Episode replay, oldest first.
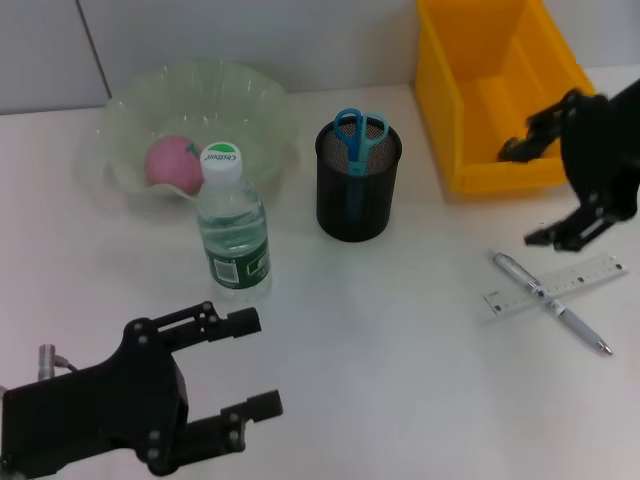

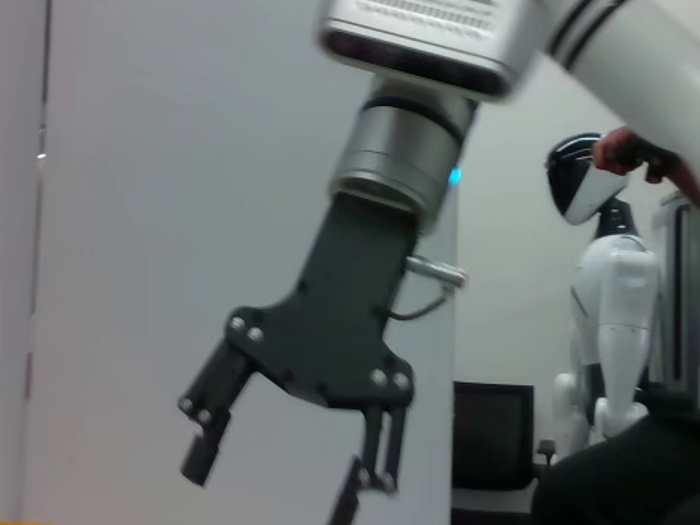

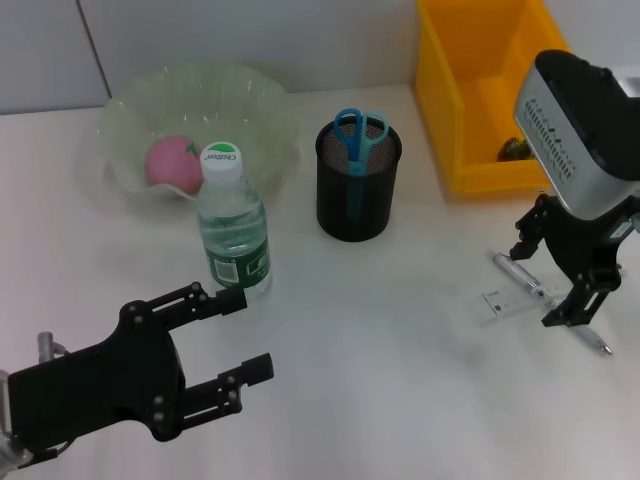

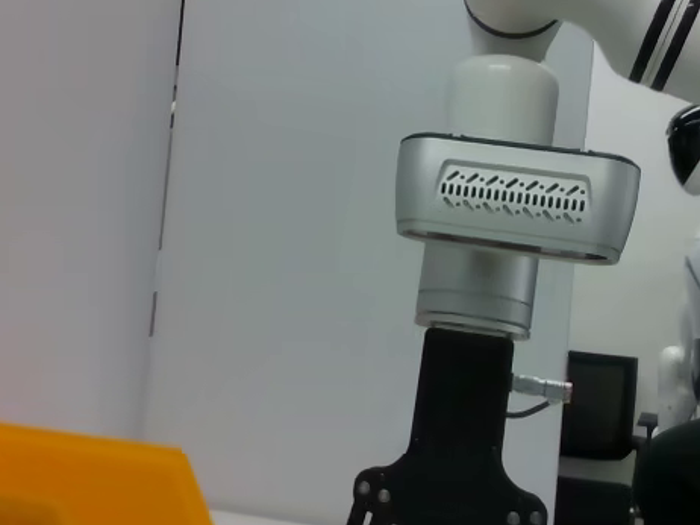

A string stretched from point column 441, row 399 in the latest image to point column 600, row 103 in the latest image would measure 2.4 m.
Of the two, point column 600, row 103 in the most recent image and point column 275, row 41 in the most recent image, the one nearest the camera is point column 275, row 41 in the most recent image.
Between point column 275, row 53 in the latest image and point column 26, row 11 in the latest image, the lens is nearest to point column 26, row 11 in the latest image.
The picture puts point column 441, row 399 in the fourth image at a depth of 0.5 m.
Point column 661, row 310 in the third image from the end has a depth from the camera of 2.0 m.
